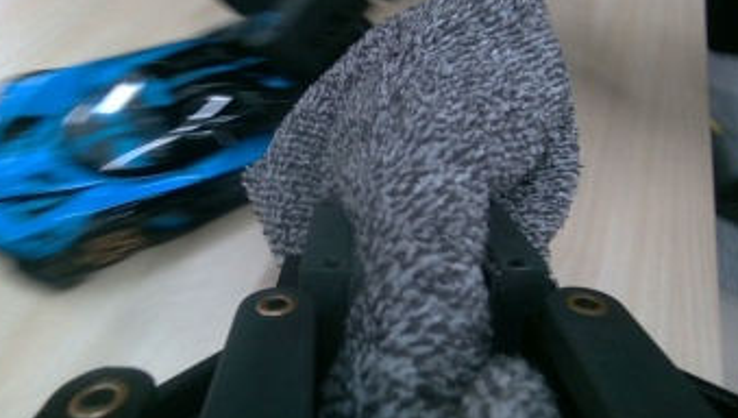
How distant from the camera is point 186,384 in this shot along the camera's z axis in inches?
2.68

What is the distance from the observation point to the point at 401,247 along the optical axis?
7.1 cm

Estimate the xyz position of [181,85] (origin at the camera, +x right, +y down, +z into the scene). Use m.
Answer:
(-0.060, -0.040, 0.150)

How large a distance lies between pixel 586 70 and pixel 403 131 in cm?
21.4

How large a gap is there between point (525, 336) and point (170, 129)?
0.398ft

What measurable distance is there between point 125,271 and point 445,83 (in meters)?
0.122

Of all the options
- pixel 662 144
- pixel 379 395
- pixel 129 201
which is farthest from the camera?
pixel 662 144

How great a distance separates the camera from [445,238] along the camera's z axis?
70mm

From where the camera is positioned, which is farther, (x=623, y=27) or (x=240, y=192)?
(x=623, y=27)

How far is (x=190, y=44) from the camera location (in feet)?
0.537

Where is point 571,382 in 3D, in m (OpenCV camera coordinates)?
(0.026, 0.022, 0.061)

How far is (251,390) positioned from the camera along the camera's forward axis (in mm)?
55

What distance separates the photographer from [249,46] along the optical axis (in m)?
0.164

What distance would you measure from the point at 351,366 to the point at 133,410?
2.8 centimetres

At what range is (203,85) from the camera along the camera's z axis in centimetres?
15.1

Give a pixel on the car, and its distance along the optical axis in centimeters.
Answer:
(118,168), 14.2 centimeters

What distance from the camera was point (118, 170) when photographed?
142 millimetres

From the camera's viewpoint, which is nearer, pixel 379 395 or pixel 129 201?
pixel 379 395
